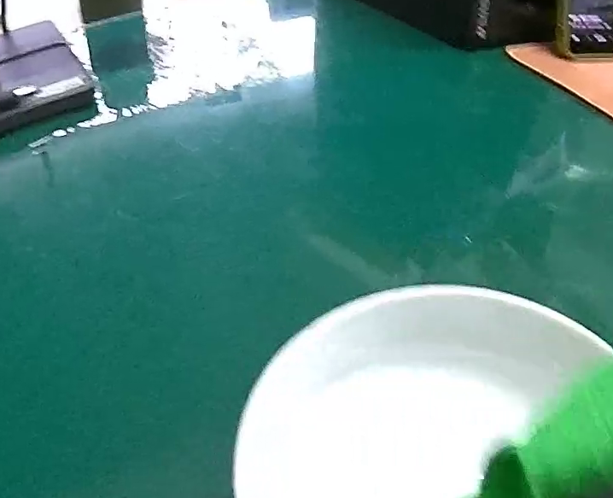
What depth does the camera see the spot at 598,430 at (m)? I'd say 0.103 metres.
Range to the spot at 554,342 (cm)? 17.1 centimetres, roughly.
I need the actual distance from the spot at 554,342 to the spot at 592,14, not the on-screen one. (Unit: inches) Somewhere around 15.4 inches.
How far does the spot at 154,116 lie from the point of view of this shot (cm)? It's 36.8 centimetres away.
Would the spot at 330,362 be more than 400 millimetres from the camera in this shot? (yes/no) No.
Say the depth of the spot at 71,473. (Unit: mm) Looks like 185 millimetres.
